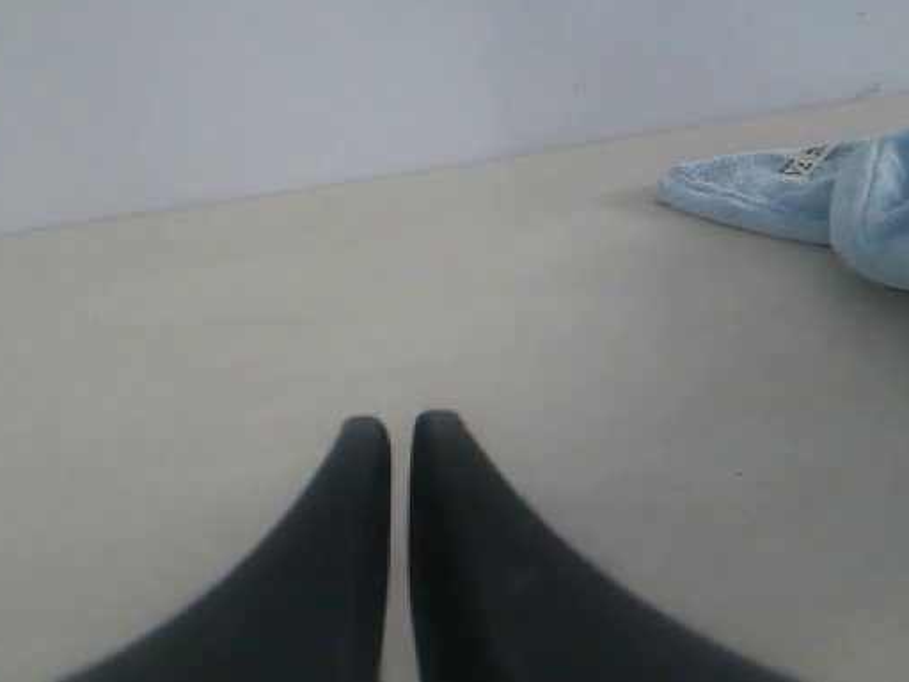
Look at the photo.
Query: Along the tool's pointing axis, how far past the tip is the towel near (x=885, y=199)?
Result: Around 0.35 meters to go.
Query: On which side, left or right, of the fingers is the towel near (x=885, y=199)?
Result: Looks like right.
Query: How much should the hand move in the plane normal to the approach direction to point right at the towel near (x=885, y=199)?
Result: It's 0.26 meters right and 0.05 meters down.
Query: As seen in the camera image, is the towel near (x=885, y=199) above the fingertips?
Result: Yes.
